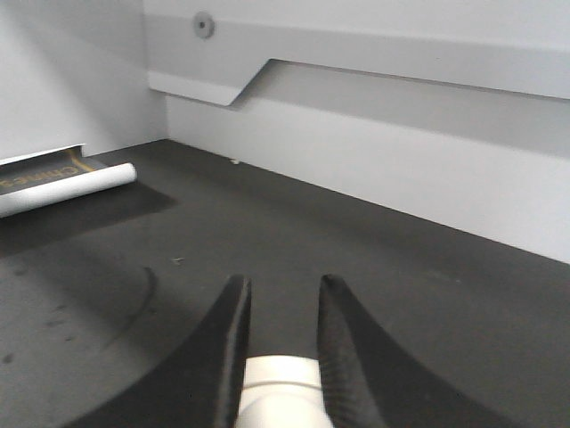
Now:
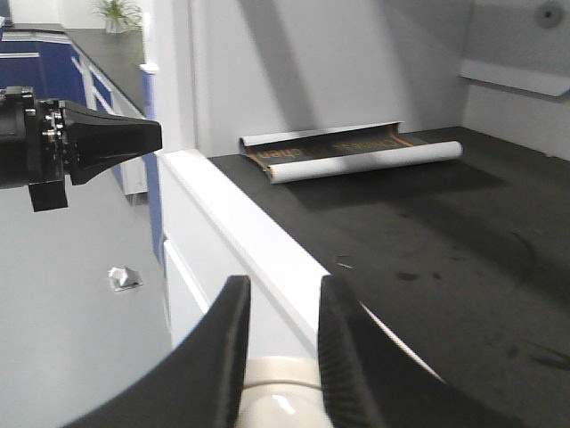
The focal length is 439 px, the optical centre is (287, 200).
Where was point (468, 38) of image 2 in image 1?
[146, 49]
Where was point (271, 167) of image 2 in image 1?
out of view
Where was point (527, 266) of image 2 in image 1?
[136, 310]
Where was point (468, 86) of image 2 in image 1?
[164, 98]
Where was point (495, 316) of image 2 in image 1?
[52, 401]
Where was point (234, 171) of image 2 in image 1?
out of view
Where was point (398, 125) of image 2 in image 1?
[80, 148]
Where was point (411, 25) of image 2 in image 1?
[66, 37]
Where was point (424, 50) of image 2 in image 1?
[93, 64]
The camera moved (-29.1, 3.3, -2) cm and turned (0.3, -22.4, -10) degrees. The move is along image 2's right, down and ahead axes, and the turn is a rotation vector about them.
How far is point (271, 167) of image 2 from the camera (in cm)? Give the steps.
Same point in image 1: out of view, so can't triangulate
Estimated depth ≈ 75.1 cm
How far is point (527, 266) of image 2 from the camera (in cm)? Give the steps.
Same point in image 1: (136, 310)
Lens distortion: small
With the camera's turn undone = (136, 310) rotated by (-0.3, 22.4, 10) degrees = (297, 294)
Shift in x = 297 − 527 = -230 px
Pixels from centre = 297 − 287 = 10 px
Depth = (focal length × move right − pixels from centre × move ahead) ÷ shift = (439 × (-29.1) − 10 × (-2)) ÷ (-230) = (-12774.9 − (-20)) ÷ (-230) = -12754.9 ÷ (-230) = 55.5 cm
